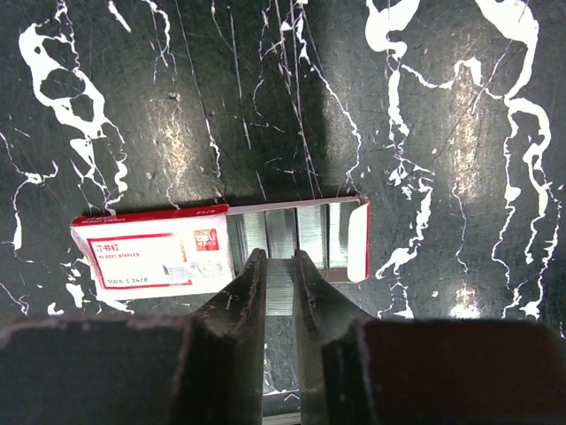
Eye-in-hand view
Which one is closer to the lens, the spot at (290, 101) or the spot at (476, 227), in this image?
spot at (290, 101)
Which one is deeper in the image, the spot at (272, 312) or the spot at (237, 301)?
spot at (272, 312)
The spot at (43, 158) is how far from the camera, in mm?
146
